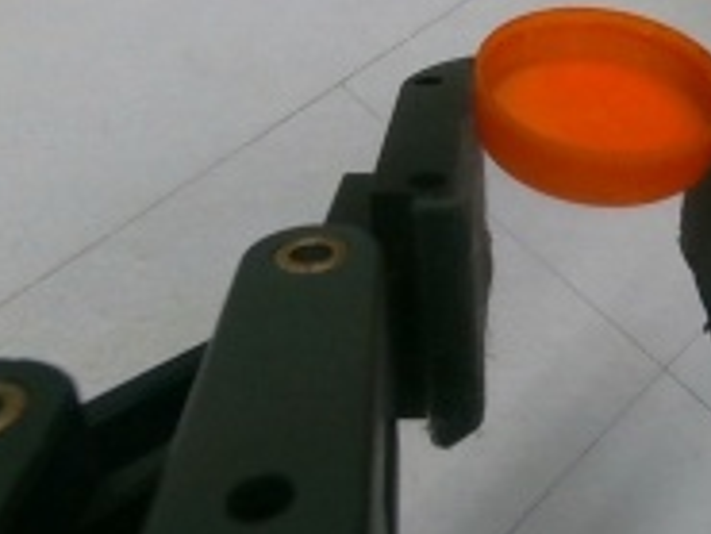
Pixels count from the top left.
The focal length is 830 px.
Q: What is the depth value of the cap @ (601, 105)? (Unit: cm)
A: 10.3cm.
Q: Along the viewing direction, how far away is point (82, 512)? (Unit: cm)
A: 7.0cm.
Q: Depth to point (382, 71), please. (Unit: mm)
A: 182mm.
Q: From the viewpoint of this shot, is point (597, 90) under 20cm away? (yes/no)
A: Yes.
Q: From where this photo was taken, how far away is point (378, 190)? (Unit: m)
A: 0.083m.
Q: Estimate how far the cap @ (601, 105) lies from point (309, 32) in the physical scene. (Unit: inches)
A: 4.0in.
